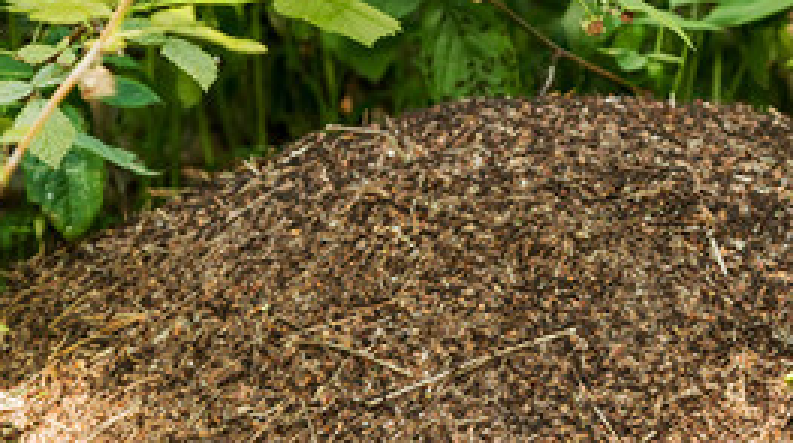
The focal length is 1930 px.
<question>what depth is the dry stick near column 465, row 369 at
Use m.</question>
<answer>1.29</answer>
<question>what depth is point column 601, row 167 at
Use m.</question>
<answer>1.40</answer>
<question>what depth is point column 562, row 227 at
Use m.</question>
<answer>1.35</answer>
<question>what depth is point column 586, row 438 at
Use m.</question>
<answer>1.26</answer>
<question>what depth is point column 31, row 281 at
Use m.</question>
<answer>1.49</answer>
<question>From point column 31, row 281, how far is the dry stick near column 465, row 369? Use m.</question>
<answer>0.41</answer>
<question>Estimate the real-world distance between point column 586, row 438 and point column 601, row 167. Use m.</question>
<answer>0.24</answer>
